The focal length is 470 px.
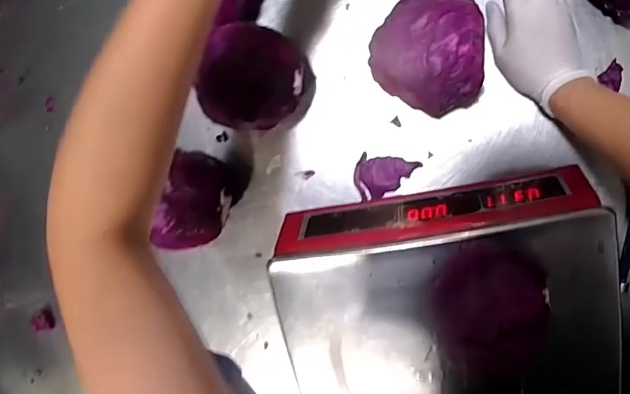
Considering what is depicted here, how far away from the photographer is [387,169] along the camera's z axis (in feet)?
1.53

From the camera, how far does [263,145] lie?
50.3 cm

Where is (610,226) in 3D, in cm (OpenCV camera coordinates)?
(23.6, 3.0, 32.9)

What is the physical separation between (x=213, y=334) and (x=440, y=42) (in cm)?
41.7

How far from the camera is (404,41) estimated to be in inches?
14.23

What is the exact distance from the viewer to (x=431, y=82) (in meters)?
0.36

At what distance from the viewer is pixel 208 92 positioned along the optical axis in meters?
0.42

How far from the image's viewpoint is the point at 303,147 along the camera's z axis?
49.3 cm

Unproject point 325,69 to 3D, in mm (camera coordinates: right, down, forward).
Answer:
(9, -131, 480)

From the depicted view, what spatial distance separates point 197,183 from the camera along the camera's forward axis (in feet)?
1.47

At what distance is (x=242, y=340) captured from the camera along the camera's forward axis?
0.54 metres

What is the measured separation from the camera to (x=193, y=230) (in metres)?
0.44

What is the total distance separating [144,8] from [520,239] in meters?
0.31

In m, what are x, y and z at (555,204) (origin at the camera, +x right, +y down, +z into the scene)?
(0.201, 0.010, 0.363)
